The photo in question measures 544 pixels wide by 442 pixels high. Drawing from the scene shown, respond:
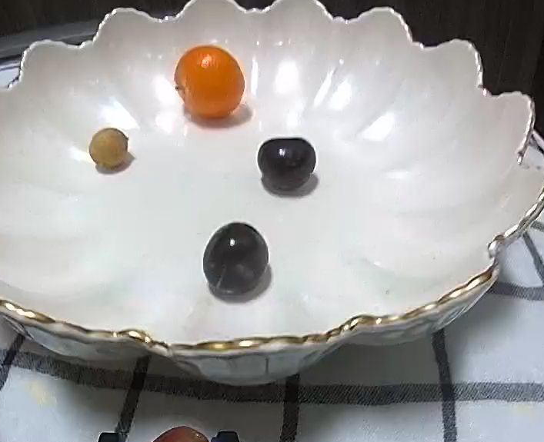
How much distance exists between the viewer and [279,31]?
0.312 metres

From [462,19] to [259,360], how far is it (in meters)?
0.725

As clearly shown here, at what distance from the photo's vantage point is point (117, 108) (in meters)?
0.293

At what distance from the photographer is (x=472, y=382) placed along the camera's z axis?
0.167 m

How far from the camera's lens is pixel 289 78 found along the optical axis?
1.020ft

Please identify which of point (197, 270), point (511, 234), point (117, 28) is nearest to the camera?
point (511, 234)

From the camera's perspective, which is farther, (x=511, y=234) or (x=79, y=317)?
(x=79, y=317)

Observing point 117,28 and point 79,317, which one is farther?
point 117,28

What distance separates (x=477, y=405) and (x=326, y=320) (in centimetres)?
6.8

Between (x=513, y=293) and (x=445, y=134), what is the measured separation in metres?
0.088

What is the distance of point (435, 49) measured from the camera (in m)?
0.256

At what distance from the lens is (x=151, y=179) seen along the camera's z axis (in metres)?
0.253

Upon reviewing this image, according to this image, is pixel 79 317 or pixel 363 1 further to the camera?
pixel 363 1

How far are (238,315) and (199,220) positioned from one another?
62mm

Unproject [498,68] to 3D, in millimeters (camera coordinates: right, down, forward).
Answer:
(388, -269, 706)

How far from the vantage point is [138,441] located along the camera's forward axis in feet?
0.488

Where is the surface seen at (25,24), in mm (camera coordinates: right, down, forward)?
(-366, -336, 644)

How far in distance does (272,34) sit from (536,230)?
0.207m

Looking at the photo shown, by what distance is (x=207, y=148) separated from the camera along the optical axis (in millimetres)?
274

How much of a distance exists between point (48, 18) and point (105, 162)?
544 mm

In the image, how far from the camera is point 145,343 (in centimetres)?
11.4

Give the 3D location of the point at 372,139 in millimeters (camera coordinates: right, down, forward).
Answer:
(60, -49, 275)

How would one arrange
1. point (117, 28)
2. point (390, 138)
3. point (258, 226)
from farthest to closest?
point (117, 28) → point (390, 138) → point (258, 226)
